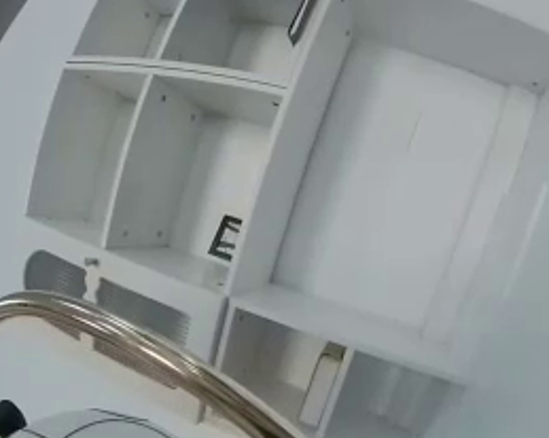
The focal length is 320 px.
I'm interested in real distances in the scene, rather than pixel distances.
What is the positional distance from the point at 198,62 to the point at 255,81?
28.5 centimetres

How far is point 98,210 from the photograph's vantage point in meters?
1.024

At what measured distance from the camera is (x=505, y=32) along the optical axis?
541 millimetres

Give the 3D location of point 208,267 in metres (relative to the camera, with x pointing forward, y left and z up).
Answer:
(0.798, 0.163, -0.116)

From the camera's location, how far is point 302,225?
835 mm

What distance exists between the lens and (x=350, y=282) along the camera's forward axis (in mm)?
781

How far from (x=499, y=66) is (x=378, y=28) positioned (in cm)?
31.1

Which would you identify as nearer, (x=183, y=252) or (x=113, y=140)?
(x=183, y=252)

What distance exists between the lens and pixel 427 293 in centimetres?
71.8

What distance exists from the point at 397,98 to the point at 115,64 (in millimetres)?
684

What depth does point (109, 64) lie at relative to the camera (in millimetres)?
756

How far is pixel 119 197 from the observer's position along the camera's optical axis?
28.58 inches

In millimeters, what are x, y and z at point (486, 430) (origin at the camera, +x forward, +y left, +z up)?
(343, -314, -316)

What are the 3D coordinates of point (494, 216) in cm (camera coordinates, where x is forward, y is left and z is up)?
(66.7, -52.7, 2.7)

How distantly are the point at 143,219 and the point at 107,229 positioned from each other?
0.111 m

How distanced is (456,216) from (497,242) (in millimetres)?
127

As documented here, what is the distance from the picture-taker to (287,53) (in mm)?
889

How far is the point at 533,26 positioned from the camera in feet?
1.573

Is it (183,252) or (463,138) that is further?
(183,252)

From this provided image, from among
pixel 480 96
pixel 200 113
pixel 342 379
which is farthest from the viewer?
pixel 200 113

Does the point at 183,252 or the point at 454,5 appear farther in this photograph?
the point at 183,252

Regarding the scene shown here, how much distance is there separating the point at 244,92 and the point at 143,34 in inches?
23.30

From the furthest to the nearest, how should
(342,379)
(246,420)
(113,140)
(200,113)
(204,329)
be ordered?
(113,140)
(200,113)
(204,329)
(342,379)
(246,420)
